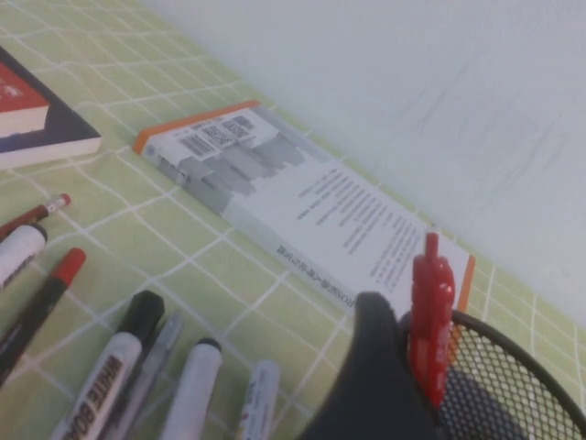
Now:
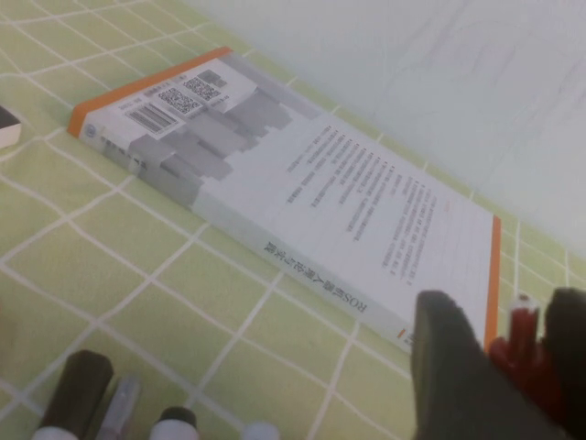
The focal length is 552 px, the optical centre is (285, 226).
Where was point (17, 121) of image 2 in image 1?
[99, 135]
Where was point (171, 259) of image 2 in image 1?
[205, 248]
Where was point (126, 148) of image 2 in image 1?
[176, 165]
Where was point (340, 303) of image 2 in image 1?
[333, 299]
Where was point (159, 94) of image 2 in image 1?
[202, 129]
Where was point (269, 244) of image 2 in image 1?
[281, 247]
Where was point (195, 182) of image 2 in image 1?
[227, 194]
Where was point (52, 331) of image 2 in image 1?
[121, 280]
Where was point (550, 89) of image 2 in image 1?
[523, 155]
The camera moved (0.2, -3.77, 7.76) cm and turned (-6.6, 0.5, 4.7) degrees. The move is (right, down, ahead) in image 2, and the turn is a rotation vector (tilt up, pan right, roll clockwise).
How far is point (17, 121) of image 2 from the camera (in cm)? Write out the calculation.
In image 1: (99, 135)
Lens distortion: small
Corrected for the turn = (99, 135) rotated by (6.6, -0.5, -4.7) degrees = (79, 84)
Disparity in x = 79 − 17 = 62 px
Pixels from centre = 79 − 285 = -206 px
Depth = (focal length × move right − pixels from centre × move ahead) ÷ disparity = (552 × 0.2 − (-206) × 7.76) ÷ 62 = (110.4 − (-1598.56)) ÷ 62 = 1708.96 ÷ 62 = 27.6 cm
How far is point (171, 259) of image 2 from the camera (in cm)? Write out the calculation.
In image 1: (205, 248)
Lens distortion: small
Corrected for the turn = (205, 248) rotated by (6.6, -0.5, -4.7) degrees = (199, 191)
Disparity in y = 191 − 259 = -68 px
Pixels from centre = 191 − 226 = -35 px
Depth = (focal length × move down − pixels from centre × move ahead) ÷ disparity = (552 × (-3.77) − (-35) × 7.76) ÷ (-68) = (-2081.04 − (-271.6)) ÷ (-68) = -1809.44 ÷ (-68) = 26.6 cm
